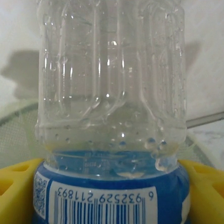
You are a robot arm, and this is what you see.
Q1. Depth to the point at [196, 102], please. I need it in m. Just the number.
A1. 0.618

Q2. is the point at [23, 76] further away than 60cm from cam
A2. no

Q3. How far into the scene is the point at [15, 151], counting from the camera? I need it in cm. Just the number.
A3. 21.5

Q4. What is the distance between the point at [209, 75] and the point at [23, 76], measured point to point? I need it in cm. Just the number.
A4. 47.7

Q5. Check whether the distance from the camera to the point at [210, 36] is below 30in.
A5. yes

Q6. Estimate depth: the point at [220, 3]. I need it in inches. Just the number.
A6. 15.5

